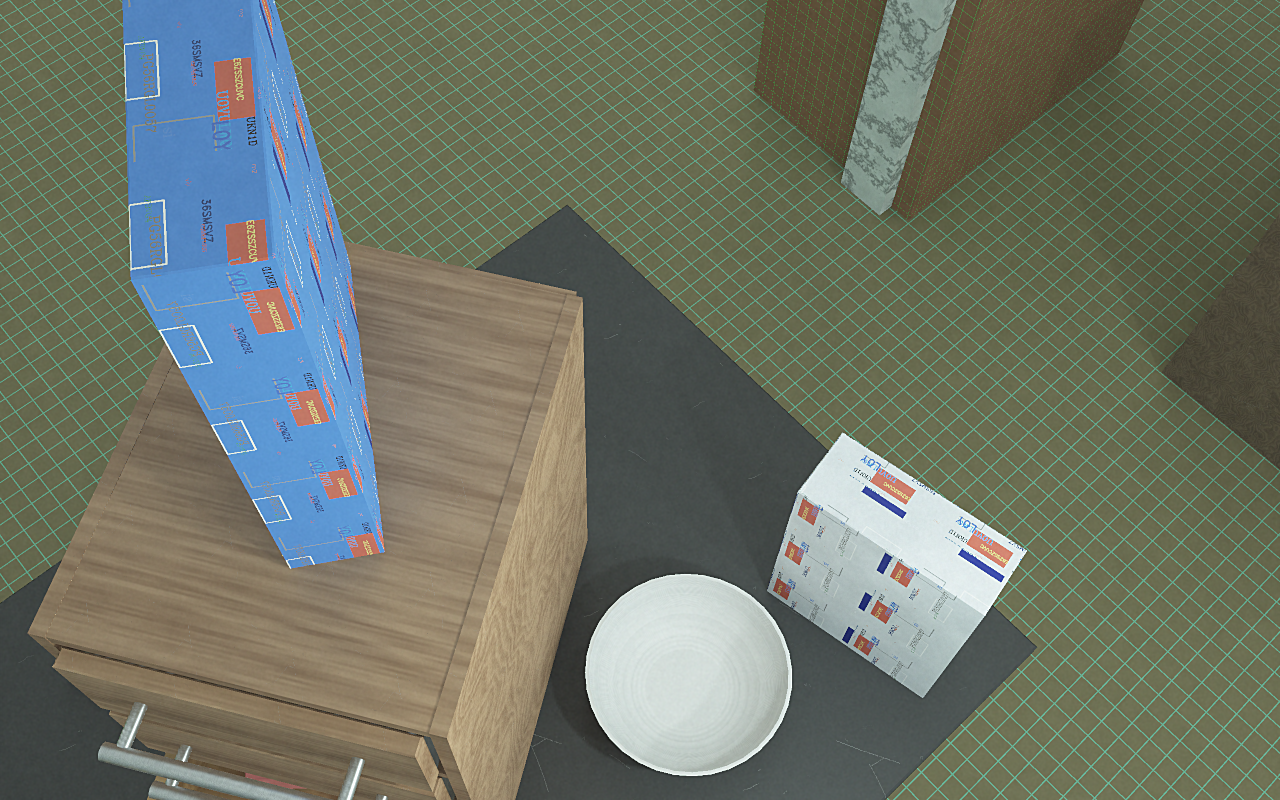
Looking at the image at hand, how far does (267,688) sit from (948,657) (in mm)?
543

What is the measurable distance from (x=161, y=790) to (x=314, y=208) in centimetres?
39.6

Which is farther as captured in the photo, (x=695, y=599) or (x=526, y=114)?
(x=526, y=114)

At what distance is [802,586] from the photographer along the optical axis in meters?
1.124

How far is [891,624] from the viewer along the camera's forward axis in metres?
1.068

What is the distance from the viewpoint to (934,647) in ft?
3.444

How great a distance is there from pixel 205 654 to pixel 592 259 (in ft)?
2.268

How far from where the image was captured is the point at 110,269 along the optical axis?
2.319m

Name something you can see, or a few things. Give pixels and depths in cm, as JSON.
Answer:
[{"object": "box", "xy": [889, 564], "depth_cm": 99.1}]

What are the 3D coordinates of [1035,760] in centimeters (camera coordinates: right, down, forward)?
(57.2, 52.1, 196.4)

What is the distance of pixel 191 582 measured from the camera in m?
0.755

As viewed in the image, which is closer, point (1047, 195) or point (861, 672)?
point (861, 672)

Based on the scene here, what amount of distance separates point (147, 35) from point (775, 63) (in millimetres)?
1978

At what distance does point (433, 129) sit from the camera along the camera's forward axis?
247.9cm

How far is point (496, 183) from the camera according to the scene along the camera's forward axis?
242.6 centimetres

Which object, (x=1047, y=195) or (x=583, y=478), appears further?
(x=1047, y=195)

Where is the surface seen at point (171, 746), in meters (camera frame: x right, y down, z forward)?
(-0.302, 0.223, 0.875)

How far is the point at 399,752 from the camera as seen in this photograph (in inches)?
28.58
